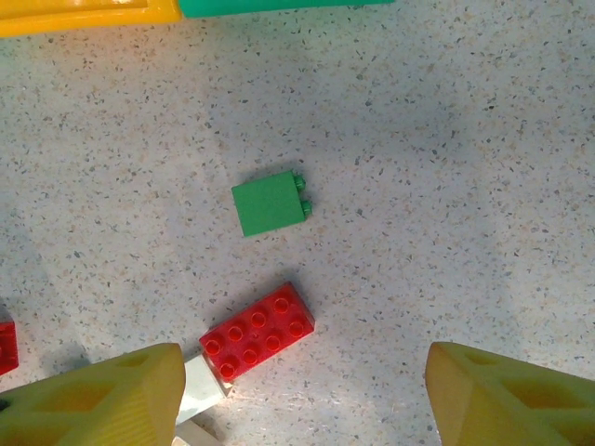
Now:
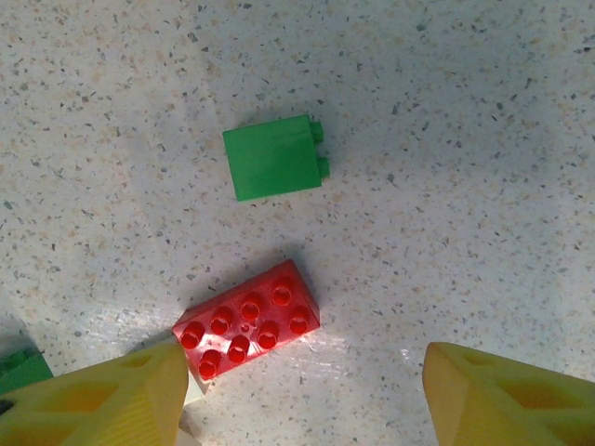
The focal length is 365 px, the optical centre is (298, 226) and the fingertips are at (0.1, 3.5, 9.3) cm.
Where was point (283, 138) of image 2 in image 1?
[274, 189]
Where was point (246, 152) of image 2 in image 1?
[249, 201]
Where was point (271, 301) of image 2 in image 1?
[273, 311]
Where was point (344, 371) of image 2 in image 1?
[340, 373]
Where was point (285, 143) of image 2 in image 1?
[277, 192]
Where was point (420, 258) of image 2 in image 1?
[391, 273]
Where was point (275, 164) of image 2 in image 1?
[270, 208]
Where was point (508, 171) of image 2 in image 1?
[449, 199]
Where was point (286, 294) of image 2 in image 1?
[285, 303]
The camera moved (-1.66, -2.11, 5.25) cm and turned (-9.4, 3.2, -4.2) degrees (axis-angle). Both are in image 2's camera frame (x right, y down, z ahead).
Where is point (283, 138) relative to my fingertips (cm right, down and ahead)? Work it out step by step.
Match in image 1: (274, 189)
Lens distortion: small
Corrected for the turn = (274, 189) rotated by (9.4, -3.2, 4.2) degrees = (257, 124)
Disparity in x = 257 - 283 = -26 px
Pixels from centre = 257 - 298 = -41 px
Depth = (focal length * move right - pixels from centre * move ahead) / disparity = (365 * (-1.66) - (-41) * 5.25) / (-26) = (-605.9 - (-215.25)) / (-26) = -390.65 / (-26) = 15.0 cm
Right of the camera = (x - centre x) * depth / focal length = (283 - 298) * 15.0 / 365 = -0.6 cm
Down from the camera = (y - centre y) * depth / focal length = (138 - 226) * 15.0 / 365 = -3.6 cm
Offset = (right, down, depth) - fingertips = (-0.6, -3.6, 15.0) - (0.1, 3.5, 9.3) = (-0.7, -7.1, 5.7) cm
If I closed now, would that point be between the fingertips? no
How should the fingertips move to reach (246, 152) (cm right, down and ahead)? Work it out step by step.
Match in image 1: (249, 201)
Lens distortion: small, but the shift is too small to rely on once the turn is undone
Depth: about 15.8 cm
Right of the camera = (x - centre x) * depth / focal length = (246 - 298) * 15.8 / 365 = -2.3 cm
Down from the camera = (y - centre y) * depth / focal length = (152 - 226) * 15.8 / 365 = -3.2 cm
Offset = (right, down, depth) - fingertips = (-2.3, -3.2, 15.8) - (0.1, 3.5, 9.3) = (-2.4, -6.7, 6.5) cm
If I closed now, would that point be between the fingertips? no
